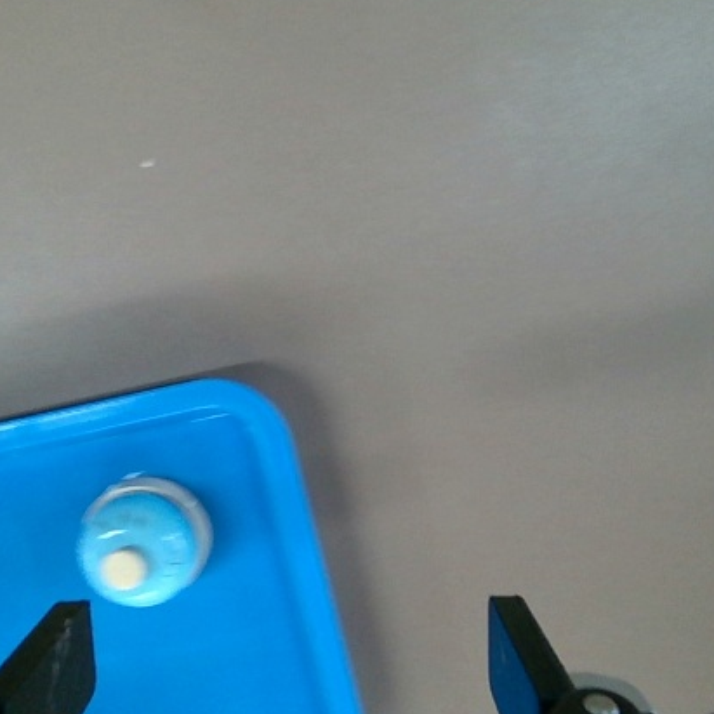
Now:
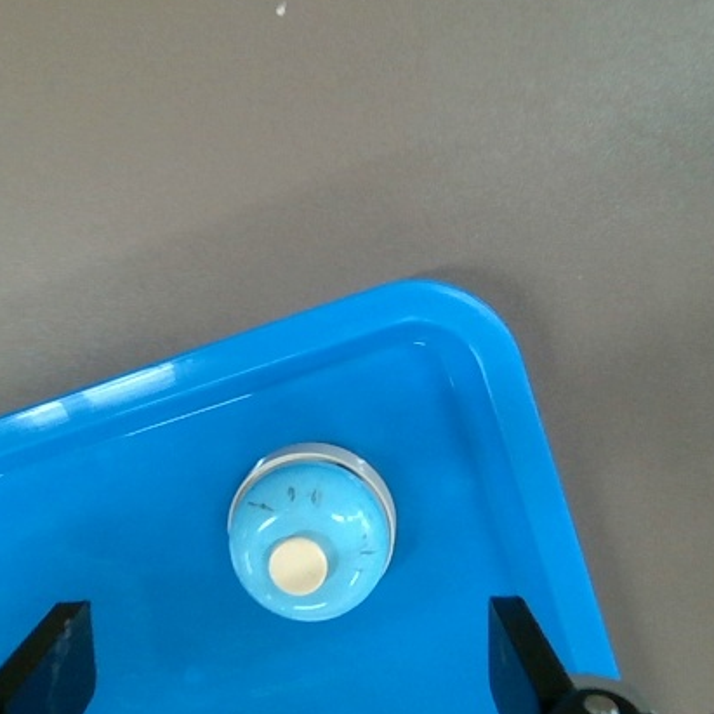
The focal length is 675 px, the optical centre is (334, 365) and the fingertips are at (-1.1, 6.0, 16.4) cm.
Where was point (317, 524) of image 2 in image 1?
[142, 542]
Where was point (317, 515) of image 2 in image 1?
[142, 535]
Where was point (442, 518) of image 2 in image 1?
[242, 539]
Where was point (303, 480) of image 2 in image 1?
[135, 508]
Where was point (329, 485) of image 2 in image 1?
[153, 514]
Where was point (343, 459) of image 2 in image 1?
[171, 493]
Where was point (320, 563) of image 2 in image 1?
[141, 569]
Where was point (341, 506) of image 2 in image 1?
[160, 529]
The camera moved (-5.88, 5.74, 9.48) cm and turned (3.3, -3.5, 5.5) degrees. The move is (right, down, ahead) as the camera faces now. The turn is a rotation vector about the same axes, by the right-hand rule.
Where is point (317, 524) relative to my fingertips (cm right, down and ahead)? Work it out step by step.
Same point in image 1: (142, 542)
Lens distortion: small
With the camera's turn undone = (142, 542) rotated by (-3.3, 3.5, -5.5) degrees = (202, 597)
Disparity in x = 202 − 317 = -115 px
Pixels from centre = 202 − 334 = -132 px
Depth = (focal length × move right − pixels from centre × move ahead) ÷ disparity = (675 × (-5.88) − (-132) × 9.48) ÷ (-115) = (-3969 − (-1251.36)) ÷ (-115) = -2717.64 ÷ (-115) = 23.6 cm
Right of the camera = (x − centre x) × depth ÷ focal length = (317 − 334) × 23.6 ÷ 675 = -0.6 cm
Down from the camera = (y − centre y) × depth ÷ focal length = (524 − 365) × 23.6 ÷ 675 = 5.6 cm
From the fingertips = (right, down, depth) − fingertips = (-0.6, 5.6, 23.6) − (-1.1, 6.0, 16.4) = (0.5, -0.4, 7.2) cm
Between the fingers? no
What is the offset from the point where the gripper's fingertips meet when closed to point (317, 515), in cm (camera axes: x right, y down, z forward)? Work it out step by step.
Same point in image 1: (142, 535)
Lens distortion: small
With the camera's turn undone = (142, 535) rotated by (-3.3, 3.5, -5.5) degrees = (202, 590)
Disparity in x = 202 − 317 = -115 px
Pixels from centre = 202 − 334 = -132 px
Depth = (focal length × move right − pixels from centre × move ahead) ÷ disparity = (675 × (-5.88) − (-132) × 9.48) ÷ (-115) = (-3969 − (-1251.36)) ÷ (-115) = -2717.64 ÷ (-115) = 23.6 cm
Right of the camera = (x − centre x) × depth ÷ focal length = (317 − 334) × 23.6 ÷ 675 = -0.6 cm
Down from the camera = (y − centre y) × depth ÷ focal length = (515 − 365) × 23.6 ÷ 675 = 5.2 cm
From the fingertips = (right, down, depth) − fingertips = (-0.6, 5.2, 23.6) − (-1.1, 6.0, 16.4) = (0.5, -0.8, 7.2) cm
Between the fingers? no
